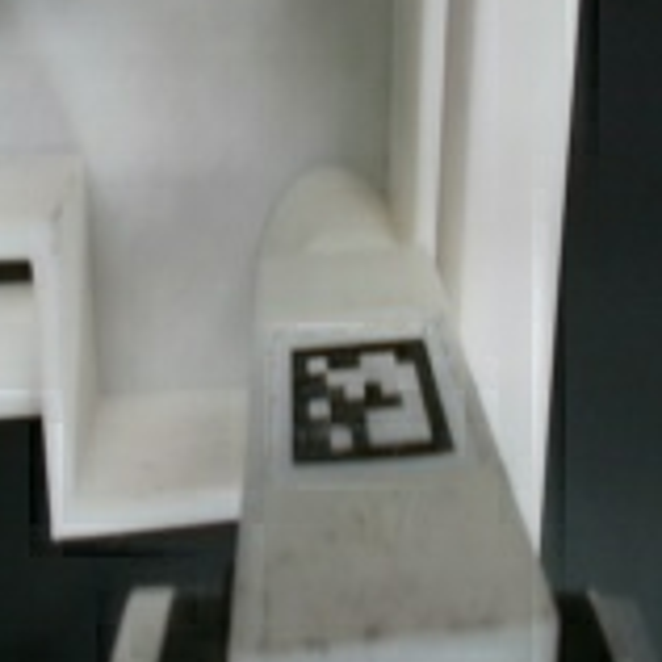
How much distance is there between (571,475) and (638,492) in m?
0.021

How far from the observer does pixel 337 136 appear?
149 millimetres

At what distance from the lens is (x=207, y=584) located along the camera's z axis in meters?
0.166

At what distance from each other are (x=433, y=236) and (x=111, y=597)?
92 mm

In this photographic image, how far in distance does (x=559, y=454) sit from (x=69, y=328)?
0.123 m

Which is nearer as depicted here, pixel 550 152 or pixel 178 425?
pixel 550 152

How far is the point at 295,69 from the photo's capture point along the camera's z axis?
145 mm

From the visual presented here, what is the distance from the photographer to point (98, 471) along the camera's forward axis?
0.463 ft

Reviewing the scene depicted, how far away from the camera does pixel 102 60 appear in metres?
0.137

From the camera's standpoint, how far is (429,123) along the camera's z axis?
13.3 centimetres

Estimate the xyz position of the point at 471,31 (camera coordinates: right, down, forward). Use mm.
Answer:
(27, -32, 124)

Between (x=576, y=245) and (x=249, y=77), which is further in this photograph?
(x=576, y=245)

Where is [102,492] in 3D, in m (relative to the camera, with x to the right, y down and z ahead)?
(-0.047, 0.019, 0.138)

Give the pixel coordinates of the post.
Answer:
(366, 513)

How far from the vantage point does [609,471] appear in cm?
18.1

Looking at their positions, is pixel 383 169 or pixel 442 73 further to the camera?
pixel 383 169

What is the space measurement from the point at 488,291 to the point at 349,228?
1.22 inches

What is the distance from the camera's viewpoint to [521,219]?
0.131 metres
